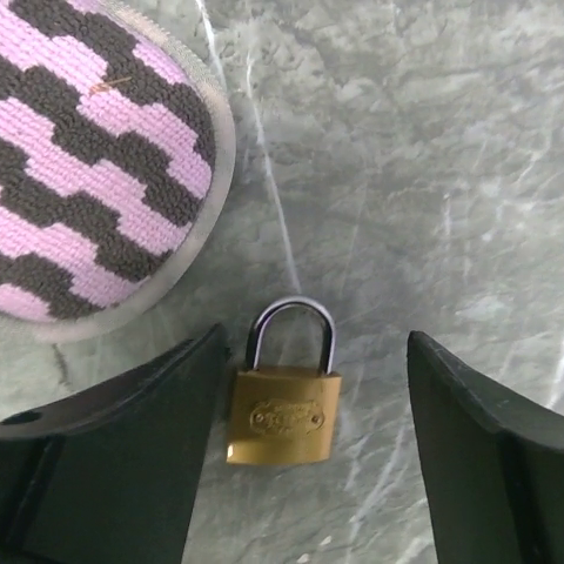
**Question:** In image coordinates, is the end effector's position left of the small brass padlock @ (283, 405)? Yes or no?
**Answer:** no

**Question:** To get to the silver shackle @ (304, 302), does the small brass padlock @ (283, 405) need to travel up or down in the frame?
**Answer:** up

